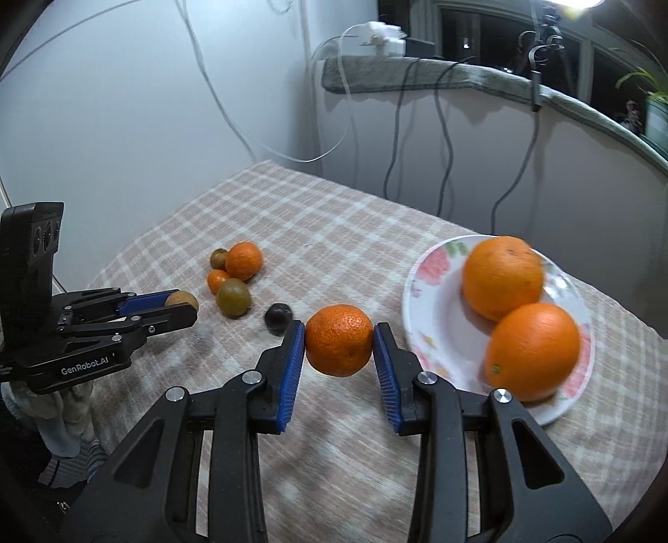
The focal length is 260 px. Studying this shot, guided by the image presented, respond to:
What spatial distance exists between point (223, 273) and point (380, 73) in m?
0.43

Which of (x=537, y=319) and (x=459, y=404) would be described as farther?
(x=537, y=319)

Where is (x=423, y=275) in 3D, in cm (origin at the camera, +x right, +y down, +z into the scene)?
(7.0, 0.9, 19.8)

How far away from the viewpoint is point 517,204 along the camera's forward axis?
0.37m

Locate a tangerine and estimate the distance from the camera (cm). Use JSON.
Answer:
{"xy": [338, 340], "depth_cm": 11.2}

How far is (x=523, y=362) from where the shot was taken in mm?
107

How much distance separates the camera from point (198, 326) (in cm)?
20.8

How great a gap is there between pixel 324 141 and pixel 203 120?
30.4cm

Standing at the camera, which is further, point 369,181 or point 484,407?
point 369,181

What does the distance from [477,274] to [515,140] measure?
308 mm

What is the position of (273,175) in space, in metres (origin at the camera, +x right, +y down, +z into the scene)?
(-0.109, -0.153, 0.416)

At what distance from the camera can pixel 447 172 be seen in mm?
425

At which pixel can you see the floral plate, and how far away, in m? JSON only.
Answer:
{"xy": [433, 334], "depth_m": 0.170}

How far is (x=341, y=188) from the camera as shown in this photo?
1.187 feet

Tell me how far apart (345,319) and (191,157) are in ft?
1.33

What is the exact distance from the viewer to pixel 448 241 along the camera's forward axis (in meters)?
0.22

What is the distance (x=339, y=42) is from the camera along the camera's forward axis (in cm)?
43.8

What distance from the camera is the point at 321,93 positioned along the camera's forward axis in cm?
47.9

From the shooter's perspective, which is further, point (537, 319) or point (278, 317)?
point (278, 317)
